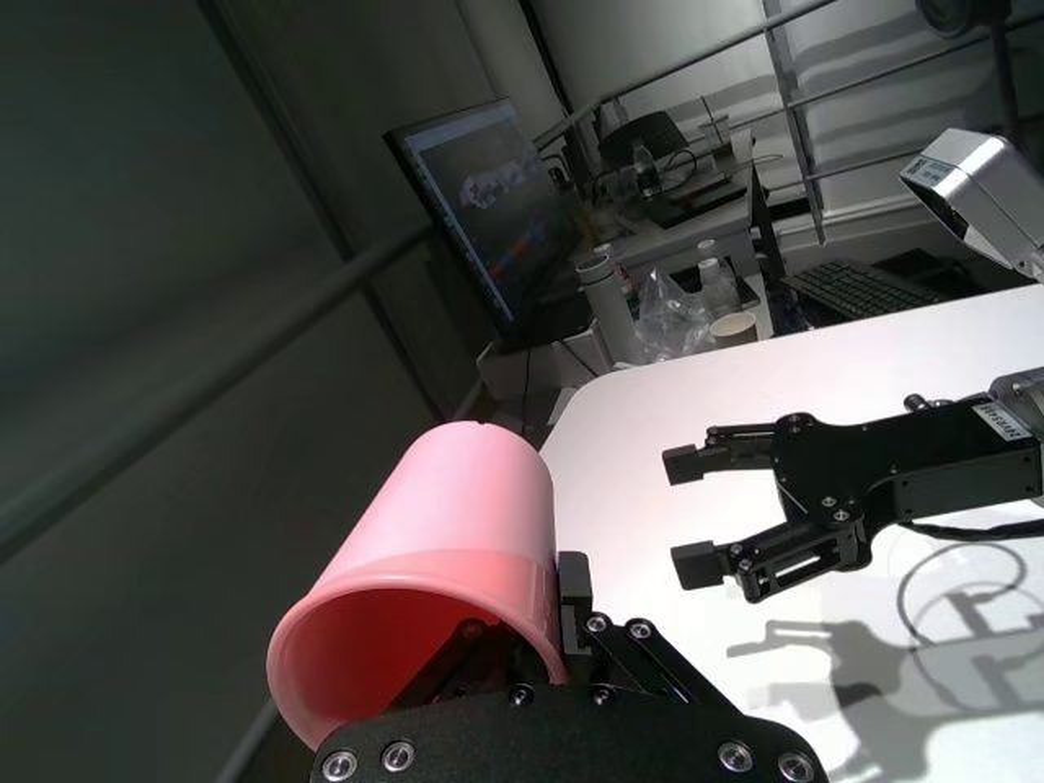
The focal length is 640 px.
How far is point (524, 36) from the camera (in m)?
3.055
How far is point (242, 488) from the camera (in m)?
0.984
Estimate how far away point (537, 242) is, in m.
1.288
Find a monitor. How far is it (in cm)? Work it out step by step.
Location: (473, 167)
Edges: (445, 116), (544, 284)
Apparent size = sqrt((544 - 445)^2 + (284 - 116)^2) = 195 px
Physical size ≈ 35.1 cm
Depth = focal length * physical size / apparent size = 640 * 35.1 / 195 = 115.2 cm
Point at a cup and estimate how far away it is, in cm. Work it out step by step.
Location: (738, 327)
Edges: (711, 334), (755, 324)
Apparent size = sqrt((755 - 711)^2 + (334 - 324)^2) = 45 px
Physical size ≈ 6.9 cm
Depth = focal length * physical size / apparent size = 640 * 6.9 / 45 = 98.1 cm
